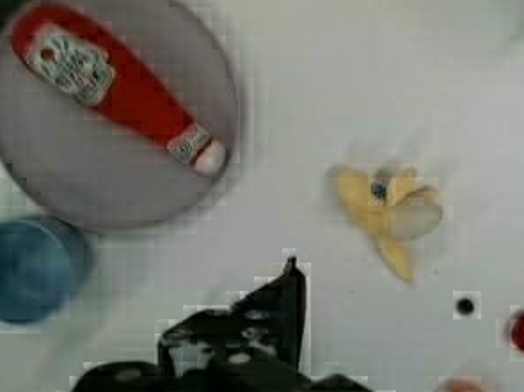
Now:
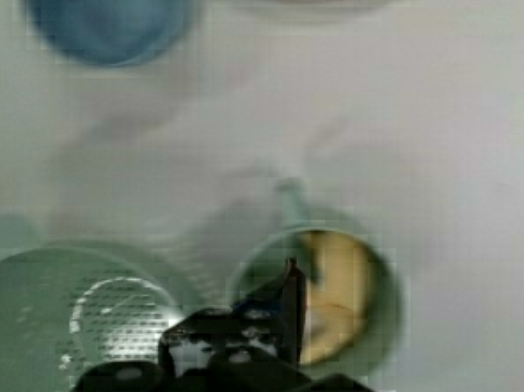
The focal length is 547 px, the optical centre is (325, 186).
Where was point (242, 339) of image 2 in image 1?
on the gripper
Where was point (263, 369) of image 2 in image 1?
on the gripper
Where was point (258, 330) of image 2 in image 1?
on the gripper
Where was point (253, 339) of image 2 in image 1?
on the gripper
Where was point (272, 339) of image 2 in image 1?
on the gripper
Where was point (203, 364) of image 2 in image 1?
on the gripper
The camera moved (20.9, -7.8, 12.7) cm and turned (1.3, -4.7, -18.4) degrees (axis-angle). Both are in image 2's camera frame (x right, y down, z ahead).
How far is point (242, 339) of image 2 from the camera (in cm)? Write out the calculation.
In image 1: it moves with the camera, so can't triangulate
Depth ~ 11.1 cm
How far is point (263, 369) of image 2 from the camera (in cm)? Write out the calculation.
In image 1: it moves with the camera, so can't triangulate
Depth ~ 9.7 cm
